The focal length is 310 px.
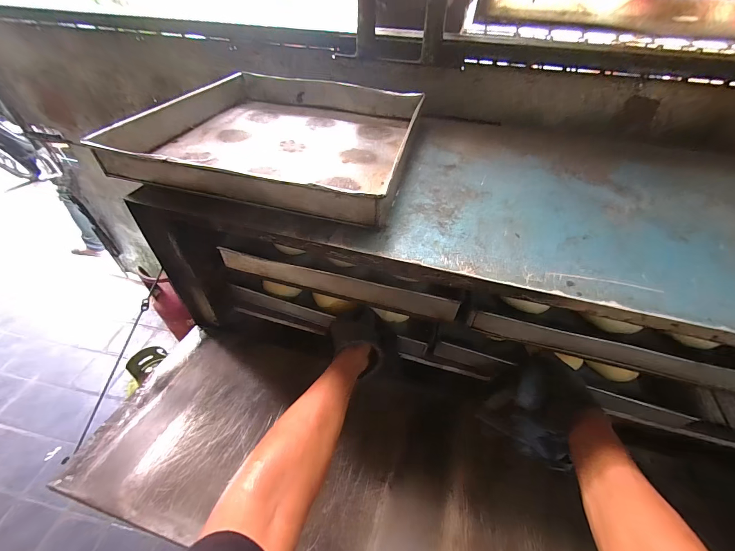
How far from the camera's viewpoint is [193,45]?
2.813 feet

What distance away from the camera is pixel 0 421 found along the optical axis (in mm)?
1462

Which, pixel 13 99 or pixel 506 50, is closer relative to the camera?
pixel 506 50

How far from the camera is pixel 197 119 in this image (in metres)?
0.647

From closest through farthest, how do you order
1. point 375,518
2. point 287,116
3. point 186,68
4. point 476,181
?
point 375,518 < point 476,181 < point 287,116 < point 186,68

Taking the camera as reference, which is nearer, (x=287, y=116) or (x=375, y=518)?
(x=375, y=518)

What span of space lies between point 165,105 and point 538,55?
0.807m

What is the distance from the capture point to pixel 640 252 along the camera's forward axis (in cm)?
42.4

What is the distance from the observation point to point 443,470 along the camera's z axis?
1.616 ft

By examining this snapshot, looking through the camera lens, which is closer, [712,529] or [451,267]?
[451,267]

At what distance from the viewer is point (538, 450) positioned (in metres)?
0.514

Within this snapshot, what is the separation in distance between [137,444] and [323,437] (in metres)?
0.346

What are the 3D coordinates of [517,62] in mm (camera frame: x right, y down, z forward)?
(356, -506, 740)

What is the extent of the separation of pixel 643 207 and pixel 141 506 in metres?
0.873

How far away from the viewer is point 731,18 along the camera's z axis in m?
0.667

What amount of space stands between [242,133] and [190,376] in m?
0.497

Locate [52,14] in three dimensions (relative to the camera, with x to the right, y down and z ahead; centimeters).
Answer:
(-92.2, -76.3, 91.4)

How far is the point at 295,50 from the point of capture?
824 millimetres

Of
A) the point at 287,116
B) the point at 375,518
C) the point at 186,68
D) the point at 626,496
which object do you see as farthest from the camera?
the point at 186,68

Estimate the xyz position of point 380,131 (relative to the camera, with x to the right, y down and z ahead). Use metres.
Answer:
(0.030, -0.323, 0.698)

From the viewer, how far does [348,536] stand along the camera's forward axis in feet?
1.387

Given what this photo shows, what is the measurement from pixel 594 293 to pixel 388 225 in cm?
26.8

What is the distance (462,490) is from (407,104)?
764 millimetres
